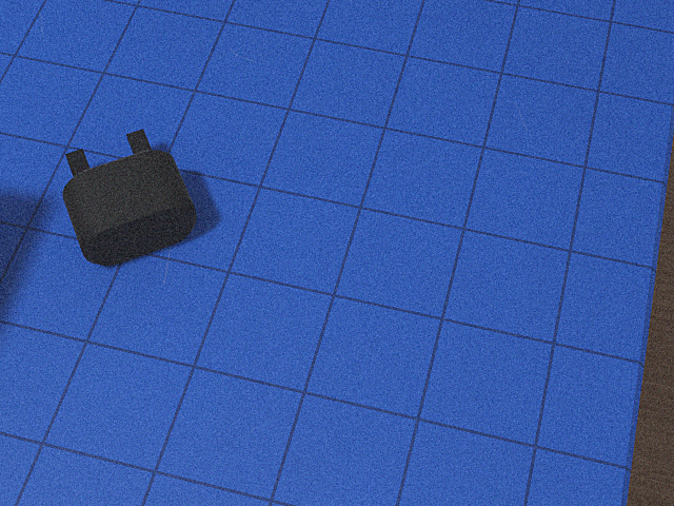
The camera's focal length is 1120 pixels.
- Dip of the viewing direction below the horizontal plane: 57 degrees
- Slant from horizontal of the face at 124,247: 90 degrees
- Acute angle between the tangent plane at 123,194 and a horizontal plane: 0 degrees
